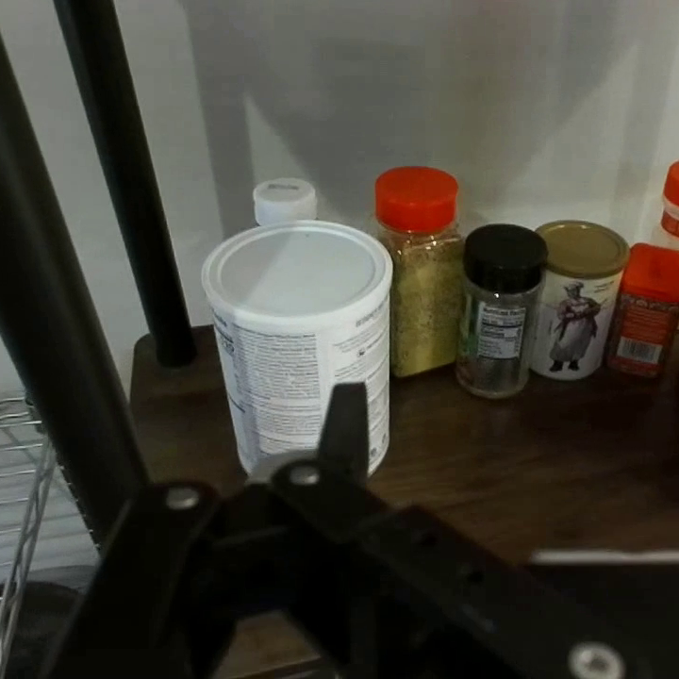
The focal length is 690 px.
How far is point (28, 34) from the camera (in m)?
0.502
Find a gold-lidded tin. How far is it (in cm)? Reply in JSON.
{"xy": [577, 316], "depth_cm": 48.7}
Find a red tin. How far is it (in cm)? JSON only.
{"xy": [647, 316], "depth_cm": 50.1}
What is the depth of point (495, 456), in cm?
46.8
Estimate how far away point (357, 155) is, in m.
0.627
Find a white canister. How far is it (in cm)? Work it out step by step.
Pixel: (294, 377)
Edges: (219, 353), (388, 344)
Apparent size = sqrt((388 - 219)^2 + (353 - 344)^2) = 169 px
Physical size: about 9.3 cm
Depth = focal length * physical size / apparent size = 690 * 9.3 / 169 = 38.0 cm
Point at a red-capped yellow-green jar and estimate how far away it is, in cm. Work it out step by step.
Pixel: (425, 292)
Edges: (413, 166), (429, 370)
Apparent size = sqrt((429 - 413)^2 + (370 - 166)^2) = 205 px
Physical size: about 15.0 cm
Depth = focal length * physical size / apparent size = 690 * 15.0 / 205 = 50.5 cm
